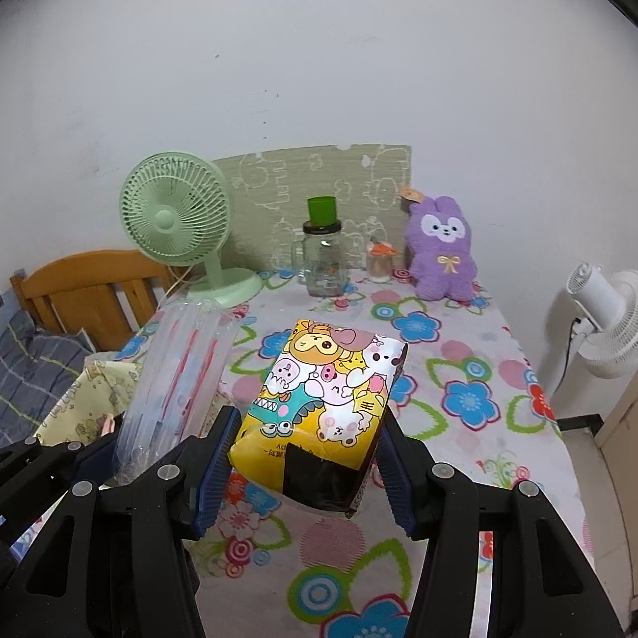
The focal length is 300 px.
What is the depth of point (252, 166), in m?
0.581
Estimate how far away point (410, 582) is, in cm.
18.3
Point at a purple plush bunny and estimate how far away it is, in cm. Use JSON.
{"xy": [436, 231], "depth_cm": 51.3}
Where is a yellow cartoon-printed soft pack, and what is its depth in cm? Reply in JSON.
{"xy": [305, 441], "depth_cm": 9.9}
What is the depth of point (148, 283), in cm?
78.4
